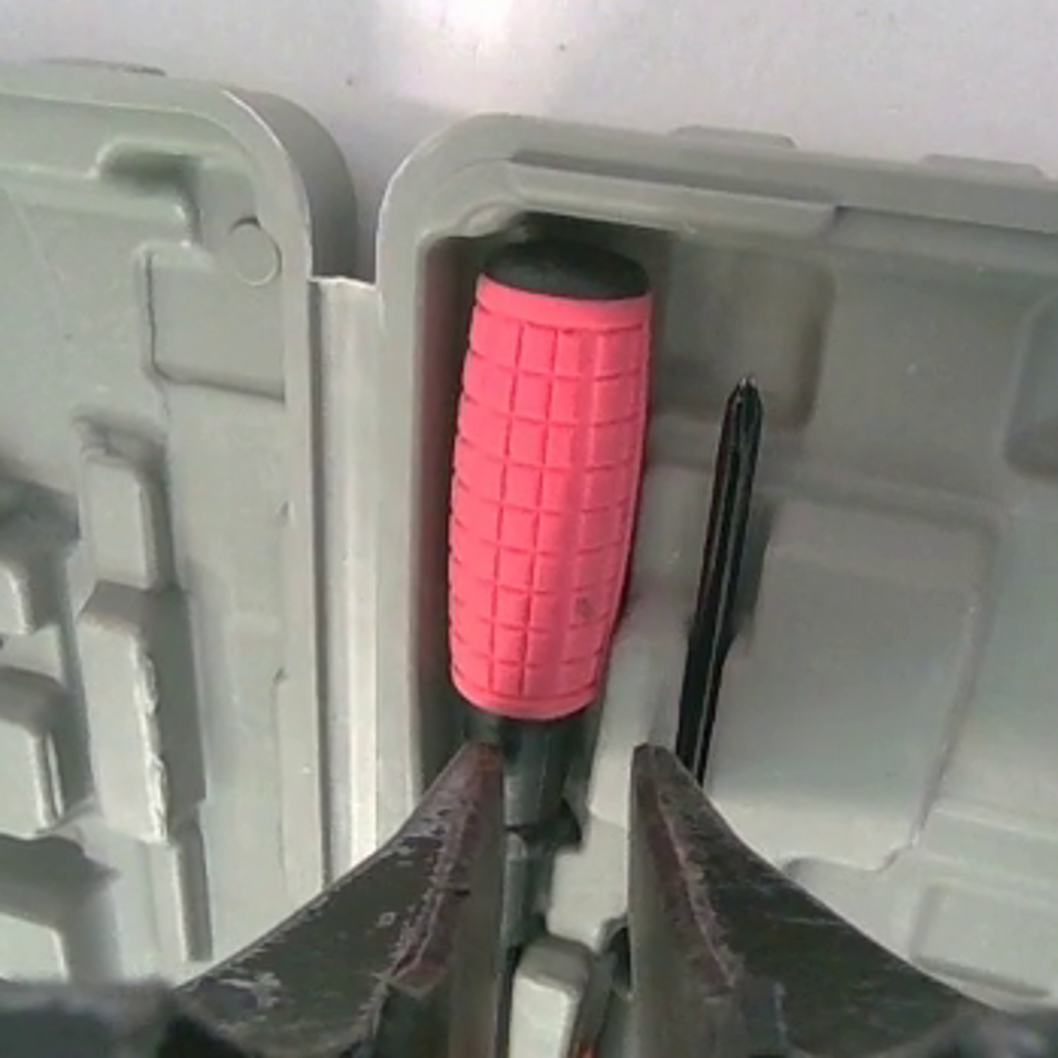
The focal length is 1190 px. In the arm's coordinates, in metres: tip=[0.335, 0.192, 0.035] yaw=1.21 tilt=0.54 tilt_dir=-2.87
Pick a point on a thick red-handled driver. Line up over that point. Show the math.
Thick red-handled driver: at (553, 413)
Going straight down, the gripper lands at: (574, 751)
Error right in the image ~ -0.002 m
Error up in the image ~ 0.045 m
Image right, in the arm's axes = (cos(yaw), sin(yaw)) = (cos(1.21), sin(1.21)) = (0.353, 0.936)
Image up, in the arm's axes = (-sin(yaw), cos(yaw)) = (-0.936, 0.353)
Move = error right * image right + error up * image up = -0.002 * (0.353, 0.936) + 0.045 * (-0.936, 0.353) = (-0.043, 0.014) m
Goal = tip + move = (0.335, 0.192) + (-0.043, 0.014) = (0.292, 0.206) m
Length of the move = sqrt((-0.043)**2 + 0.014**2) = 0.045 m
Already lined up (within 0.02 m)? 0.045 >= 0.02, so no
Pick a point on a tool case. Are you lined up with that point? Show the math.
Tool case: at (28, 419)
Going straight down, the gripper lands at: (574, 751)
Error right in the image ~ -0.090 m
Error up in the image ~ 0.031 m
Image right, in the arm's axes = (cos(yaw), sin(yaw)) = (cos(1.21), sin(1.21)) = (0.353, 0.936)
Image up, in the arm's axes = (-sin(yaw), cos(yaw)) = (-0.936, 0.353)
Move = error right * image right + error up * image up = -0.090 * (0.353, 0.936) + 0.031 * (-0.936, 0.353) = (-0.061, -0.073) m
Goal = tip + move = (0.335, 0.192) + (-0.061, -0.073) = (0.274, 0.119) m
Length of the move = sqrt((-0.061)**2 + (-0.073)**2) = 0.095 m
Lined up (within 0.02 m)? 0.095 >= 0.02, so no
